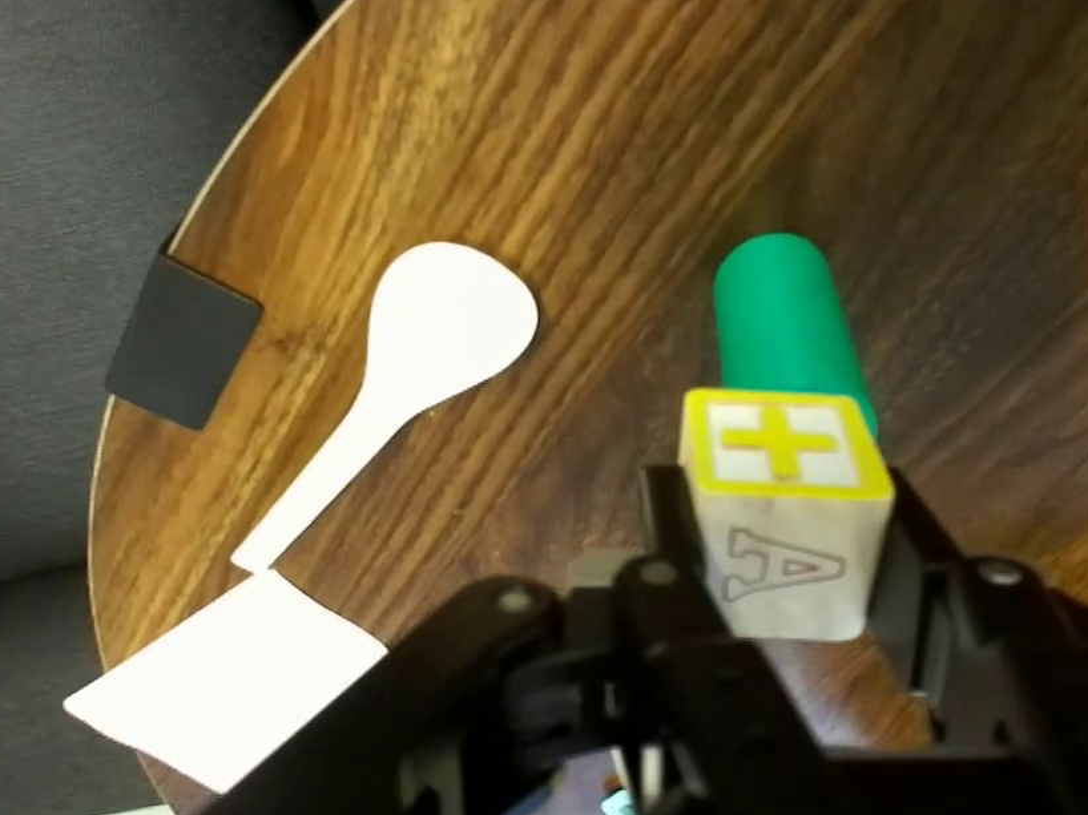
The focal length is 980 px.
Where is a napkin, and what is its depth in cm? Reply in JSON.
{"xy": [232, 682], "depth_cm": 34.7}
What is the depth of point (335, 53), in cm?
20.6
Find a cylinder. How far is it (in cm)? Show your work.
Pixel: (784, 319)
Edge pixels: (721, 362), (846, 324)
Size in pixels = √((846 − 721)² + (362 − 324)²) = 131 px
Actual size ≈ 2.7 cm
Distance from the camera = focal length × actual size / size in pixels = 980 × 2.7 / 131 = 20.2 cm
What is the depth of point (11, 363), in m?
1.04
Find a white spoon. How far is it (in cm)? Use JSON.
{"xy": [443, 323], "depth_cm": 23.7}
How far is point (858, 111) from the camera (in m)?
0.21
